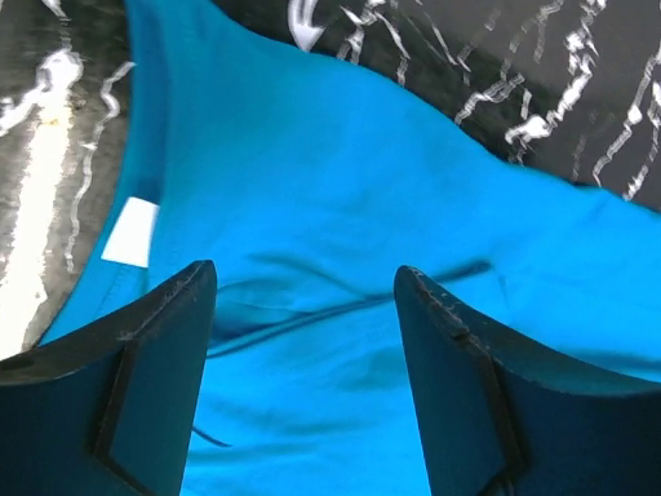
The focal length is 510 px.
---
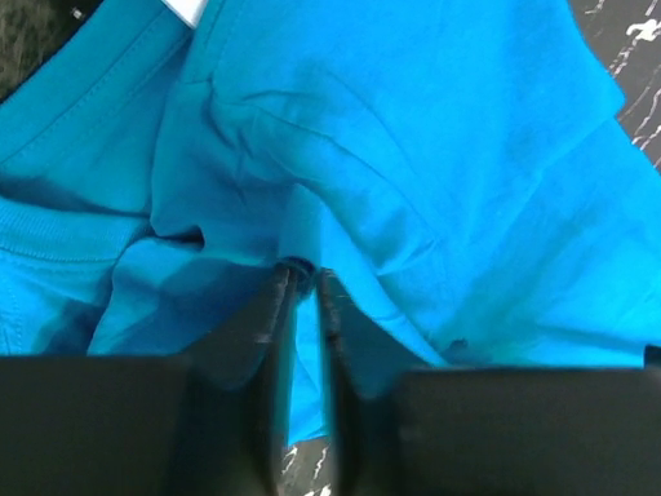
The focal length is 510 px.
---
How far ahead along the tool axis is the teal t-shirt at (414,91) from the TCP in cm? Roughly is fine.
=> That'd be 7cm.
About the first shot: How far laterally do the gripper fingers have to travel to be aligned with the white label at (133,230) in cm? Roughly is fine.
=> It comes to 7cm left.
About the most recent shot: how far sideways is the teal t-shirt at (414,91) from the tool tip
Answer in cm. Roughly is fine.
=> Roughly 4cm right for the teal t-shirt at (414,91).
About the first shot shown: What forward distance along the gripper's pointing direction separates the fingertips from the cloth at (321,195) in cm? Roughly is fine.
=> 6cm in the pointing direction.
